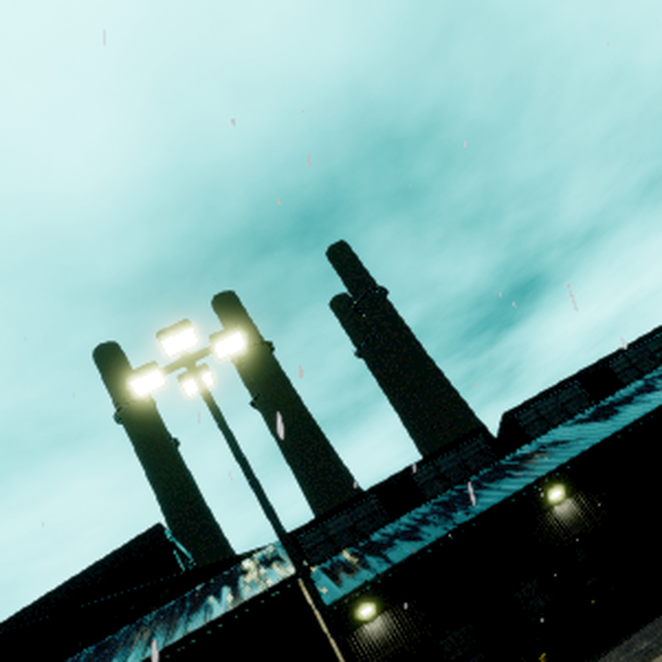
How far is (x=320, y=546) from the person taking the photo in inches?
1220

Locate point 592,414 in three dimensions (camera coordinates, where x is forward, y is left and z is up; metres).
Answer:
(28.78, -11.33, -3.75)

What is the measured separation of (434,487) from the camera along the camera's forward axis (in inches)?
1267

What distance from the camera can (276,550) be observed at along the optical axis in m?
20.4

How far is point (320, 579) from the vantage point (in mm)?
24968

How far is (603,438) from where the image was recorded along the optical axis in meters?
23.4

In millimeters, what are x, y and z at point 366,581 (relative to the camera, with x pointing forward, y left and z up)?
(21307, -1204, -7951)

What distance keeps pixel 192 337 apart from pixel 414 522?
1505 centimetres

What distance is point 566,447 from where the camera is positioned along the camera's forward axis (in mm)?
25150

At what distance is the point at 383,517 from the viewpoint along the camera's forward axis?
103 feet

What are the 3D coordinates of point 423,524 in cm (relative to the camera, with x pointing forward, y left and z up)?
(2497, -350, -725)

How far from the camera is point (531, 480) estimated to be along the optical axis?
75.4 ft

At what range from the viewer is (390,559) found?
2241 cm
